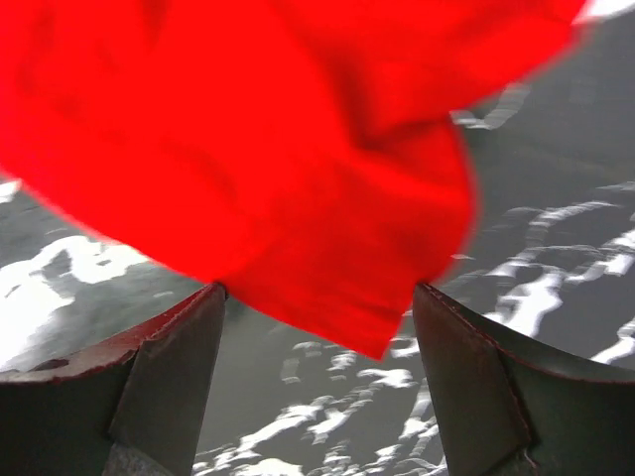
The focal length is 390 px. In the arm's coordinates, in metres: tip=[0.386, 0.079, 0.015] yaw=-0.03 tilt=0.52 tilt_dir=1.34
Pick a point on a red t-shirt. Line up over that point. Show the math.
Red t-shirt: pixel (298, 149)
Going straight down, the gripper lands at: (315, 288)
Offset right in the image: about -0.006 m
Offset up in the image: about 0.054 m
Image right, in the arm's axes = (cos(yaw), sin(yaw)) = (cos(-0.03), sin(-0.03)) = (1.000, -0.030)
Image up, in the arm's axes = (-sin(yaw), cos(yaw)) = (0.030, 1.000)
Move = offset right * image right + offset up * image up = -0.006 * (1.000, -0.030) + 0.054 * (0.030, 1.000) = (-0.004, 0.054) m
New position = tip + move = (0.386, 0.079) + (-0.004, 0.054) = (0.382, 0.133) m
Length of the move = sqrt((-0.004)^2 + 0.054^2) = 0.054 m
Already lined up (within 0.02 m)? 0.054 >= 0.02, so no
